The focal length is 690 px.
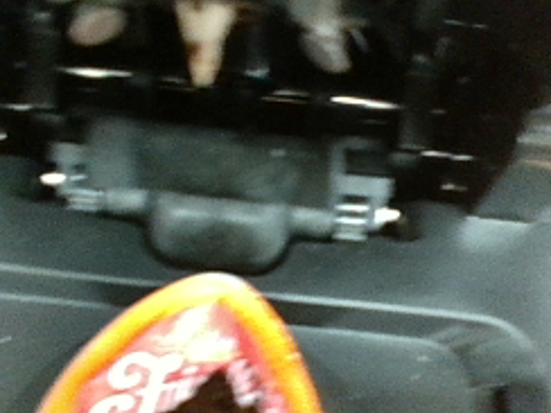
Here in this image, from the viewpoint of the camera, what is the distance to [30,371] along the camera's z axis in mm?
110

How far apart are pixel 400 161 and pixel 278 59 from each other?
0.031m

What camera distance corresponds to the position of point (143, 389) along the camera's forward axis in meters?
0.087

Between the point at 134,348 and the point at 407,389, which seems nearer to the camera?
the point at 134,348

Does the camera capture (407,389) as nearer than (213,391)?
No

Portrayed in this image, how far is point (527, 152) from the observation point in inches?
3.99

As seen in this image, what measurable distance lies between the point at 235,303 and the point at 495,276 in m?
0.048

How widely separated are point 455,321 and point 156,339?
4.9 centimetres

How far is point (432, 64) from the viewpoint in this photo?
11.8 centimetres

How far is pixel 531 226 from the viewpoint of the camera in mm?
118

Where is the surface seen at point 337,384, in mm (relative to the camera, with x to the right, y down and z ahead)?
(9, 27, 105)

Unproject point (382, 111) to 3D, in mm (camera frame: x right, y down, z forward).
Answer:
(20, -17, 127)

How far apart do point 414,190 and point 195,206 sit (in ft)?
0.137

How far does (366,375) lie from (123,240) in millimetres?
46

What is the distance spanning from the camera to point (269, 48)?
11.2 centimetres

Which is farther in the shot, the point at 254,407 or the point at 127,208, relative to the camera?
the point at 127,208

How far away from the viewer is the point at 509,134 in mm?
104

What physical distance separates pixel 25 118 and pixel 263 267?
0.174 feet

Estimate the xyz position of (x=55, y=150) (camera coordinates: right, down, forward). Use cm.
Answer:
(-3.3, -0.8, 10.3)

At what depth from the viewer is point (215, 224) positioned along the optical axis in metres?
0.107

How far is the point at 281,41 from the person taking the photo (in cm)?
11.4
